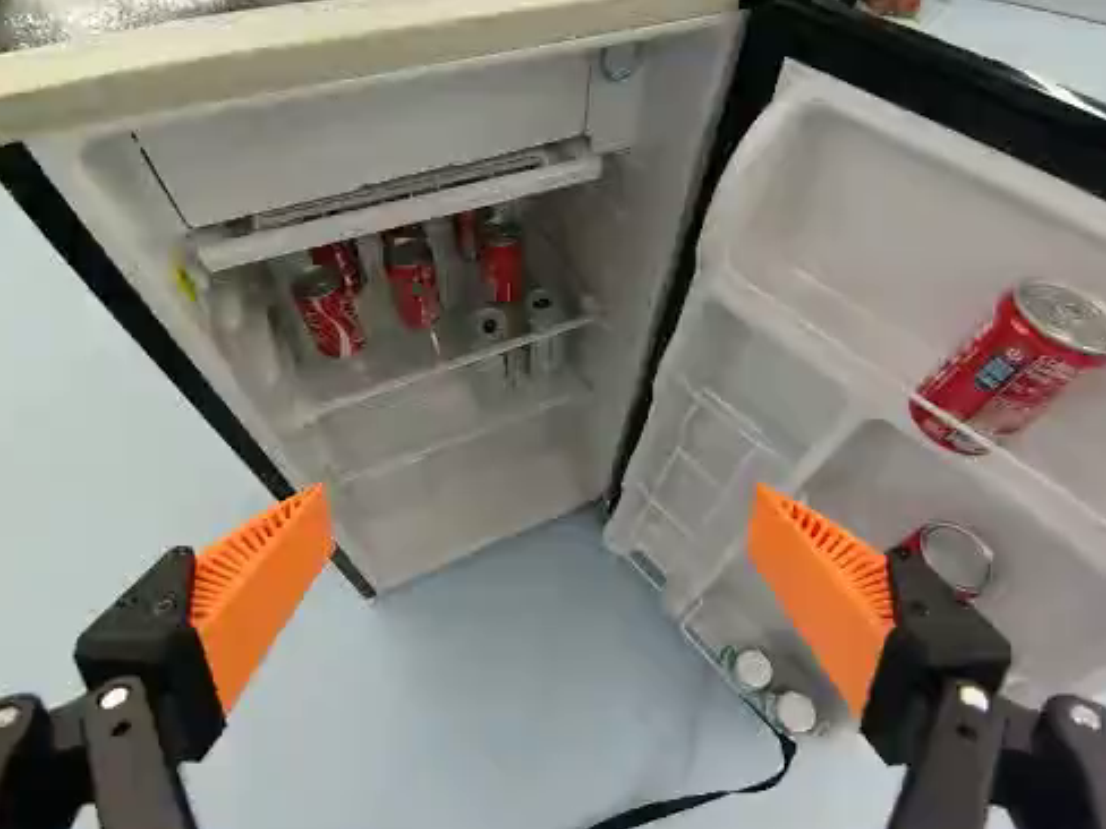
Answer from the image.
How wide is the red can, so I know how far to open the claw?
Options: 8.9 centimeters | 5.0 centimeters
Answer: 5.0 centimeters
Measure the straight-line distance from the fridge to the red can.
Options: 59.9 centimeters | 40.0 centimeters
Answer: 40.0 centimeters
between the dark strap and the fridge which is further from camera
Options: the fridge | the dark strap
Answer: the dark strap
